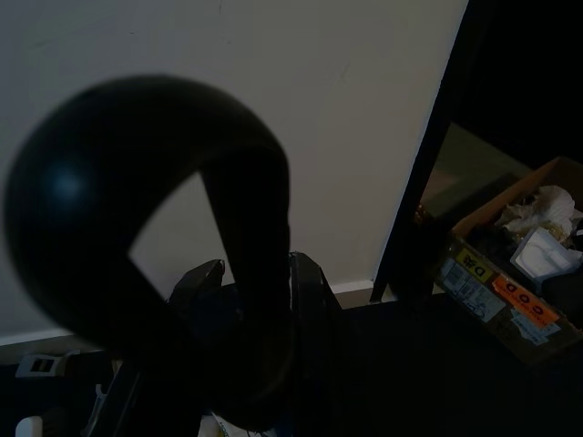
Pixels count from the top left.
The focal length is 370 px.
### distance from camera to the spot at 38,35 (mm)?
Close to 330 mm.

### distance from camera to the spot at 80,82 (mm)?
Close to 365 mm.

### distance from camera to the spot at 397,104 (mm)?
Close to 457 mm.

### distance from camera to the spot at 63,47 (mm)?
Close to 340 mm.

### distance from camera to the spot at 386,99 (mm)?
Close to 450 mm.

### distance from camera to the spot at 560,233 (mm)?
Close to 791 mm.

